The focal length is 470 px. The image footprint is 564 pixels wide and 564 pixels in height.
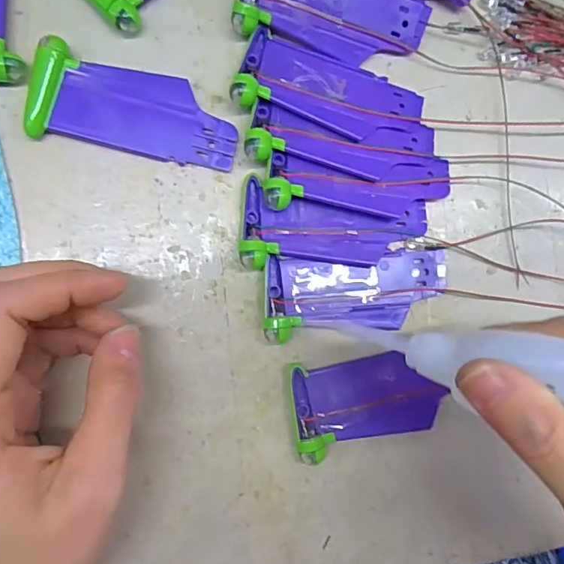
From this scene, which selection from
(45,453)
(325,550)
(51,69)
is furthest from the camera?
(325,550)

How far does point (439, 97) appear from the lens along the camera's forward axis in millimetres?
235

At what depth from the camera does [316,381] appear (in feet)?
0.730

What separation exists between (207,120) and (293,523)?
0.190 meters

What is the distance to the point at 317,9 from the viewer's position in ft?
0.713

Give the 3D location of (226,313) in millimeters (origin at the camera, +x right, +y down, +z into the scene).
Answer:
(-26, 14, 223)

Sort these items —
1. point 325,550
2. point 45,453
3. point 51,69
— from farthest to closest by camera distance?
point 325,550
point 51,69
point 45,453

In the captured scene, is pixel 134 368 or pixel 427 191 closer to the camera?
pixel 134 368

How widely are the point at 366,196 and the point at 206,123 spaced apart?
0.082 m

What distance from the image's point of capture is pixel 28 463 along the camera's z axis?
15.8cm

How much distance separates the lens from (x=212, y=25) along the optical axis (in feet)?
0.729

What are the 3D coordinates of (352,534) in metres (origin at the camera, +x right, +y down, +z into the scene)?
(0.033, 0.118, 0.228)

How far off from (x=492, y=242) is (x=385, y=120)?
0.273 feet

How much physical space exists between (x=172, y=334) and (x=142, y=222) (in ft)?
0.173

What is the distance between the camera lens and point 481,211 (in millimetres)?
238

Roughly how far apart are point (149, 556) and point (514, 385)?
173mm

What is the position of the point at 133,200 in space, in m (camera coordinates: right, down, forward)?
(-0.068, -0.038, 0.218)

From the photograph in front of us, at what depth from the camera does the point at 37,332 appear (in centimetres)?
19.7

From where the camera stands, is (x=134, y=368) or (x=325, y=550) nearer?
(x=134, y=368)

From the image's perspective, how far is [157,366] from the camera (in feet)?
0.718

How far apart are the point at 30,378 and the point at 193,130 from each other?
127 mm

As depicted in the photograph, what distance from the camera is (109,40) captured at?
215 millimetres
